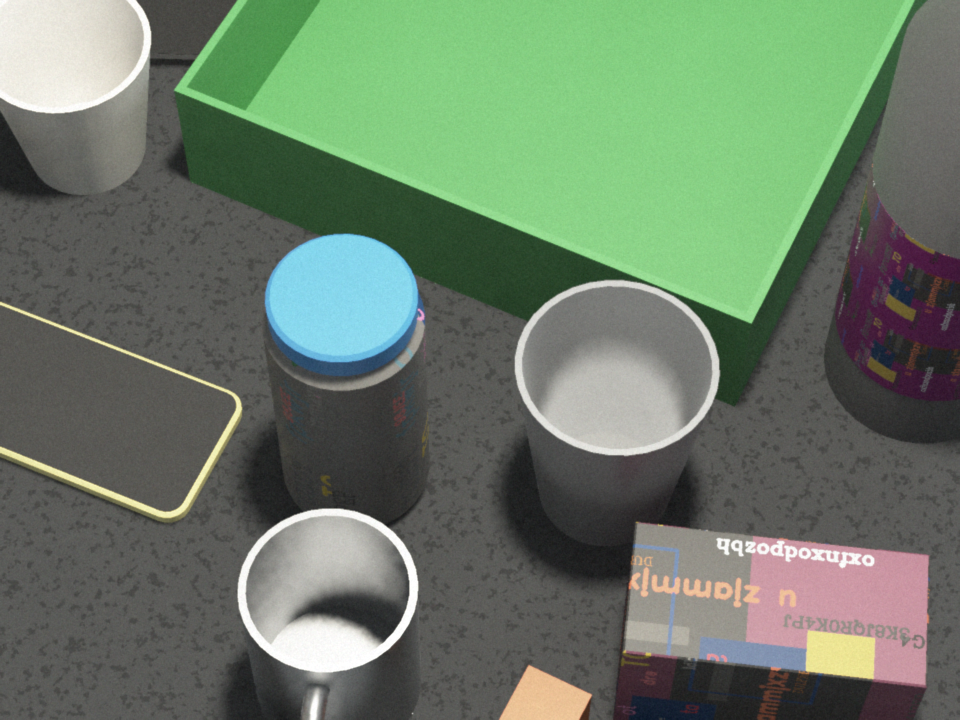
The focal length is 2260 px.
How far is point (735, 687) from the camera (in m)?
0.954
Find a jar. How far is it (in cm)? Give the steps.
Position in the image: (348, 376)
Opposite edges: (270, 381), (426, 376)
Size in the image = √((426 − 270)² + (381 − 376)²) = 156 px
Actual size ≈ 6.7 cm
Distance from the camera = focal length × actual size / size in the image = 2260 × 6.7 / 156 = 97.1 cm
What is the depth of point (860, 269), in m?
1.005
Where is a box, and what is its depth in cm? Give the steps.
Position in the image: (770, 629)
Opposite edges: (623, 620), (927, 651)
Size in the image = √((927 − 623)² + (651 − 620)²) = 306 px
Actual size ≈ 12.6 cm
Distance from the camera = focal length × actual size / size in the image = 2260 × 12.6 / 306 = 93.1 cm
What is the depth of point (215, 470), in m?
1.066
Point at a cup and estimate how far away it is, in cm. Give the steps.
Position in the image: (613, 398)
Opposite edges: (526, 429), (716, 391)
Size in the image = √((716 − 526)² + (429 − 391)²) = 194 px
Actual size ≈ 8.3 cm
Distance from the camera = focal length × actual size / size in the image = 2260 × 8.3 / 194 = 96.7 cm
